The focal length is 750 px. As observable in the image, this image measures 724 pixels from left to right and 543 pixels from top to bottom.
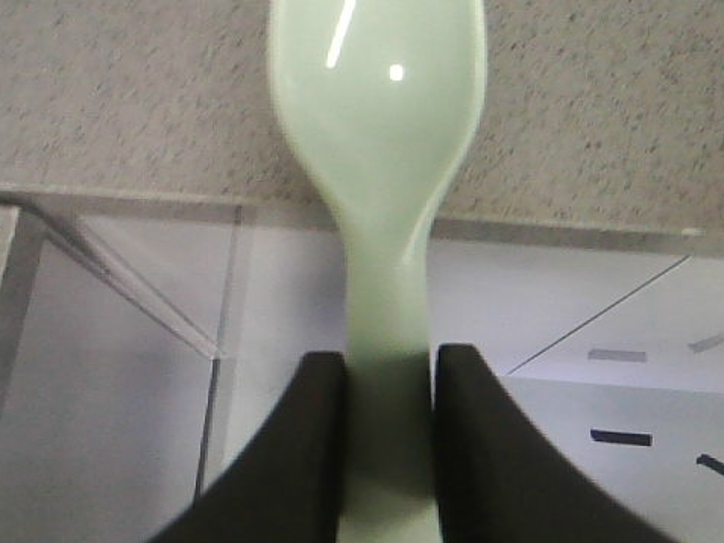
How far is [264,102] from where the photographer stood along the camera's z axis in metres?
0.365

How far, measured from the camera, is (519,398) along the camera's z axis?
3.812 feet

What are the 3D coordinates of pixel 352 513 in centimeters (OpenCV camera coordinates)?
(-0.1, 3.5, 11.2)

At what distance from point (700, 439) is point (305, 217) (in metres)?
1.005

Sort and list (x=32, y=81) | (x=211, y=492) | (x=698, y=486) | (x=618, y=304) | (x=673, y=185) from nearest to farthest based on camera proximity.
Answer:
(x=211, y=492)
(x=32, y=81)
(x=673, y=185)
(x=618, y=304)
(x=698, y=486)

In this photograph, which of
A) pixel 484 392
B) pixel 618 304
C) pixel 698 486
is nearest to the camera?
pixel 484 392

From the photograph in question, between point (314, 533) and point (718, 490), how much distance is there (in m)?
1.248

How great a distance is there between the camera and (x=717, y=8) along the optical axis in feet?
1.441

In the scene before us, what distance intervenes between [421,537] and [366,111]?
0.063 m

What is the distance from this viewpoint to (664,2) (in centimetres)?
44.0

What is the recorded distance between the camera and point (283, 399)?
0.103 m

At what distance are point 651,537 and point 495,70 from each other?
0.384 m

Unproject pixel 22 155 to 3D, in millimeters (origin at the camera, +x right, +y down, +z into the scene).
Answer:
(-161, -55, 360)

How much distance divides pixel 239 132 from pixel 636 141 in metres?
0.220

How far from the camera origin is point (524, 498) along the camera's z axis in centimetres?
7.8

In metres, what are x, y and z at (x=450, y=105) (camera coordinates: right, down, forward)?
(0.013, -0.025, 0.112)

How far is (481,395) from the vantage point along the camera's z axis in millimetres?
101

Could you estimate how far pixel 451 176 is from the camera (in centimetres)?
11.8

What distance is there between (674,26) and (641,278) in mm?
164

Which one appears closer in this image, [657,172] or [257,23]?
[257,23]

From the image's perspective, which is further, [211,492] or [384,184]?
[384,184]

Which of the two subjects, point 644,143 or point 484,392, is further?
point 644,143

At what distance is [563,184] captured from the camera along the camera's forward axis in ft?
1.320
